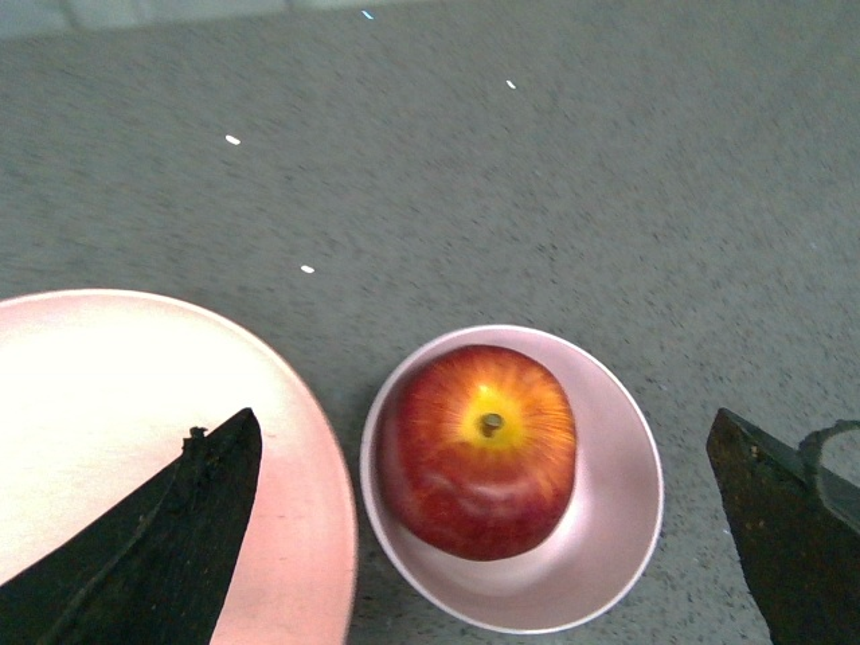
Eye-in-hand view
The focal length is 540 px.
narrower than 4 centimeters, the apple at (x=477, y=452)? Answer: No.
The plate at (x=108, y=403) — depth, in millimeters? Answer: 237 millimeters.
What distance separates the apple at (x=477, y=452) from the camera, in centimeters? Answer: 18.2 centimeters.
